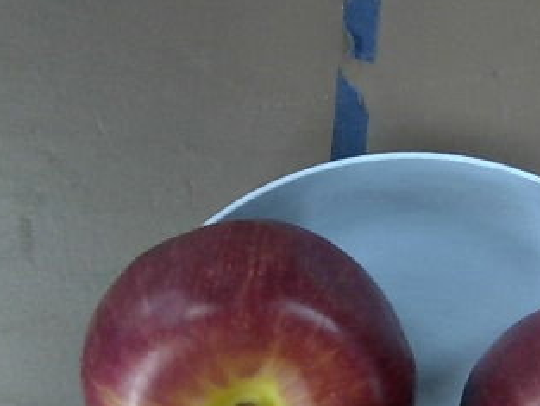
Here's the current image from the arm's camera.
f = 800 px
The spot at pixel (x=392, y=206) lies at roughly 218 mm from the camera.
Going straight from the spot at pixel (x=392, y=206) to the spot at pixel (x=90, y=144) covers 89 mm.
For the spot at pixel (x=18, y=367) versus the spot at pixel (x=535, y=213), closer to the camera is the spot at pixel (x=535, y=213).
